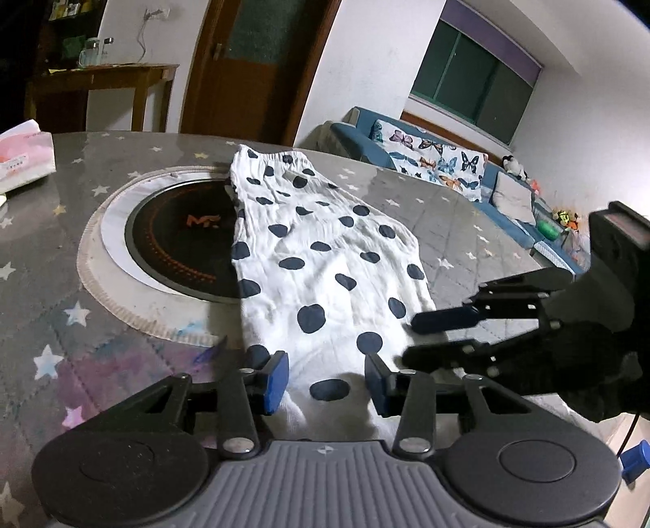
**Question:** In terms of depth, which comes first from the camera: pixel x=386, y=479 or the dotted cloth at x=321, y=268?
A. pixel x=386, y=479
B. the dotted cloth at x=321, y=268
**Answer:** A

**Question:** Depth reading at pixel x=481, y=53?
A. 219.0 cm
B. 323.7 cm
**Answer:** A

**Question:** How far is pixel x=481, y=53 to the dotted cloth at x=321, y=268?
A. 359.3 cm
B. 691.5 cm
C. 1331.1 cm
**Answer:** A

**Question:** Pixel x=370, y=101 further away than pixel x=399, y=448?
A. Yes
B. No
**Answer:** A

